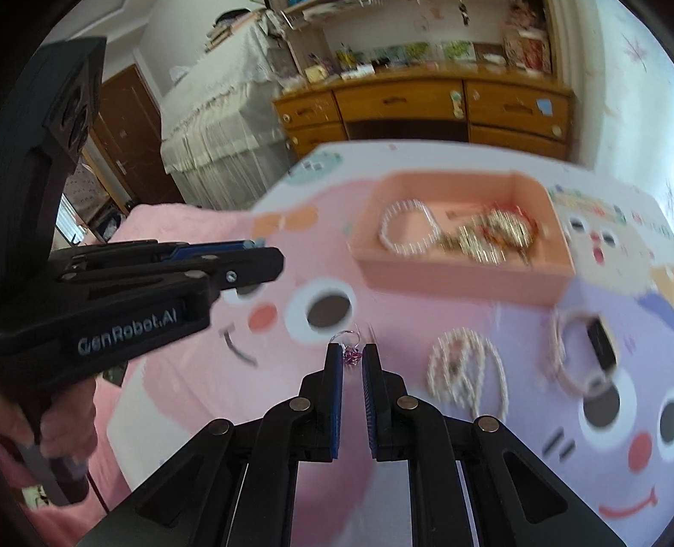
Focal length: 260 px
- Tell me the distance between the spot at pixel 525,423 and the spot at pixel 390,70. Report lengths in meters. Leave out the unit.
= 1.092
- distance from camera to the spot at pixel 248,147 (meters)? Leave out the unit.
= 1.186
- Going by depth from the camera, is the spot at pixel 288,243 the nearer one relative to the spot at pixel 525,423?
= No
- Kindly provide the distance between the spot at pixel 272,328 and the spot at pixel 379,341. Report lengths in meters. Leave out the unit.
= 0.103
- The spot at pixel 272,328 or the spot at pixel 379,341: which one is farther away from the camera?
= spot at pixel 272,328
